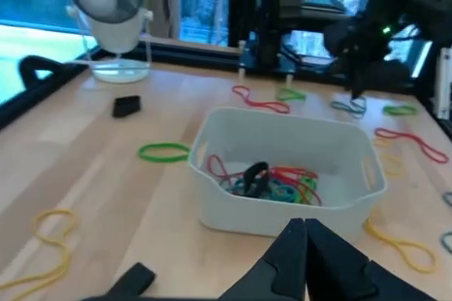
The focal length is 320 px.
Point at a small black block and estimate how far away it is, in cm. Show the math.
Pixel: (127, 105)
Endpoints: (114, 108), (140, 105)
Span in pixels = √((140 - 114)² + (108 - 105)²) = 26 px
Actual span ≈ 4.1 cm
Distance = focal length · actual span / span in pixels = 320 · 4.1 / 26 = 50.5 cm
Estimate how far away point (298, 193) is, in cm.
37.0
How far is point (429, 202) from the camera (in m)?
0.42
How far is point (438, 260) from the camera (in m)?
0.34
